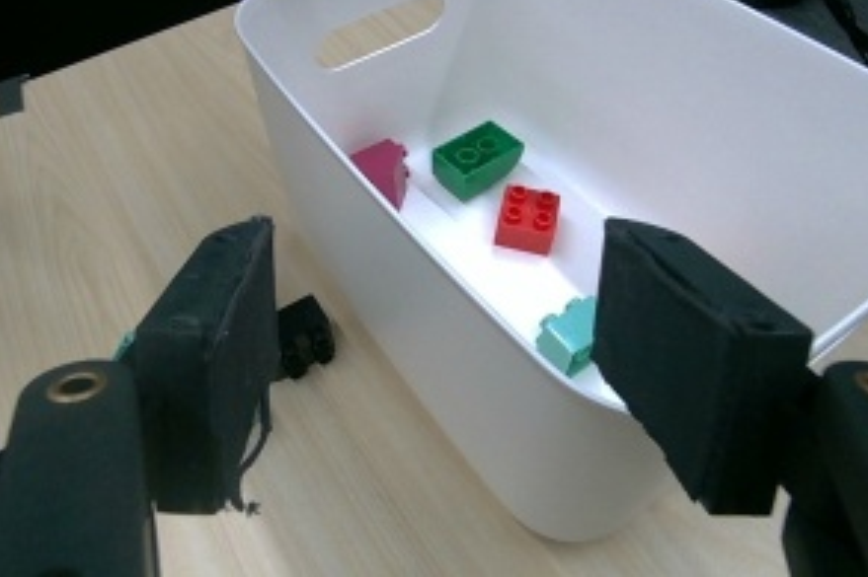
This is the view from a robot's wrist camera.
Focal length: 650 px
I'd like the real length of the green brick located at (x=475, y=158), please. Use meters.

0.053

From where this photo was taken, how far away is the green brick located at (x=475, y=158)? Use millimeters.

389

